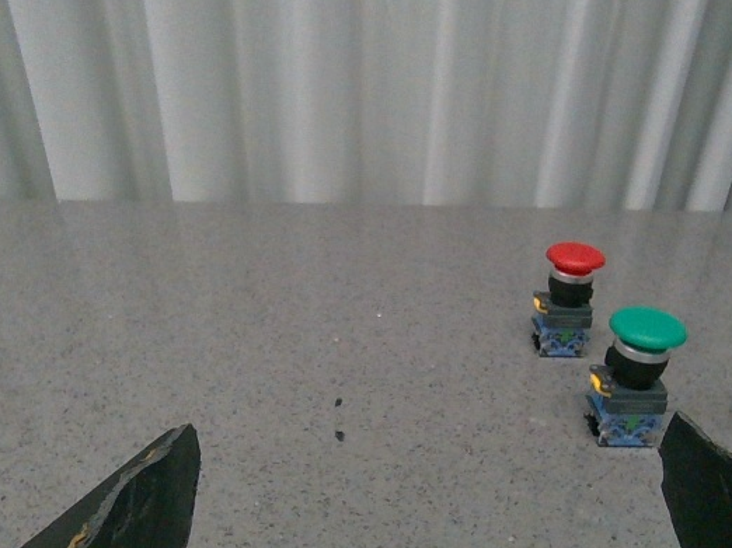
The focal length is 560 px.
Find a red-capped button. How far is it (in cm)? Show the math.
Position in the image: (571, 257)
Edge pixels: (550, 259), (605, 259)
Apparent size = 605 - 550 = 55 px
Physical size ≈ 3.5 cm
Depth = focal length * physical size / apparent size = 560 * 3.5 / 55 = 35.6 cm
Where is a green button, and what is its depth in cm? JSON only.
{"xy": [652, 330], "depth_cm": 28.9}
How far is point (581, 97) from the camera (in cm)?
63.6
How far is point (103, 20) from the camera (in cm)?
62.5
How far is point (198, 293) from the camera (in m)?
0.482
